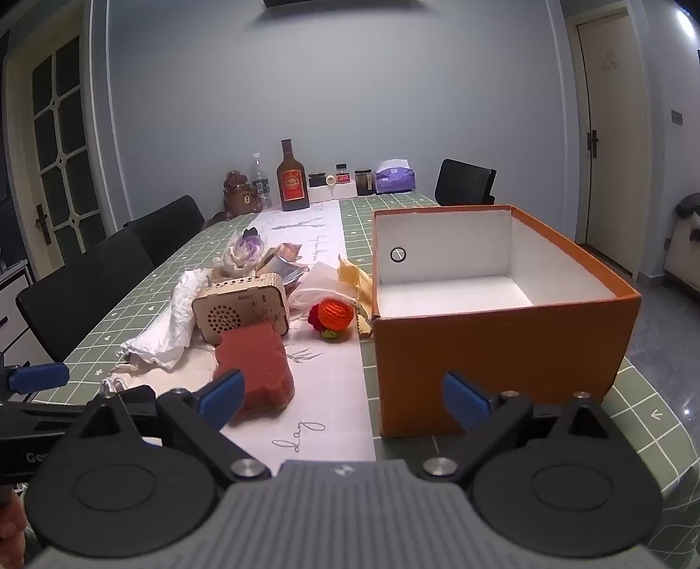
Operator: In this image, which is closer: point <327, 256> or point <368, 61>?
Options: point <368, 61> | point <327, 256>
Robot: point <327, 256>
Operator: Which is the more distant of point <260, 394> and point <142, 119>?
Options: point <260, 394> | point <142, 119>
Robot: point <142, 119>
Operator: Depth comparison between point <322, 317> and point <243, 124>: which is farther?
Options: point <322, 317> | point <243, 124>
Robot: point <243, 124>
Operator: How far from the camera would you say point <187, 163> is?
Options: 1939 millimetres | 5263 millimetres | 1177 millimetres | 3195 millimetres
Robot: 1177 millimetres
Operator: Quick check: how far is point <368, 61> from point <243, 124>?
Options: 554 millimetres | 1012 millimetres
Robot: 554 millimetres
